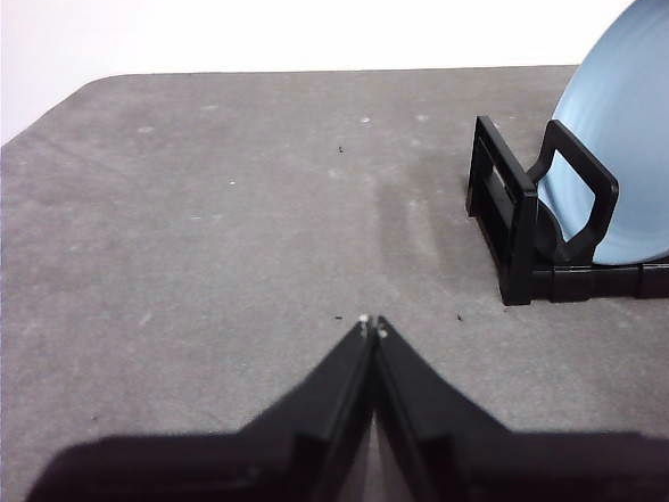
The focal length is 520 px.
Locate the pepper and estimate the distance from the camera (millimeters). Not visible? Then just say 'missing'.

missing

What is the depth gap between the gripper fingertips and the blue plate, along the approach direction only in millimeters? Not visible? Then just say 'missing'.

The blue plate: 228 mm.

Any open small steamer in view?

no

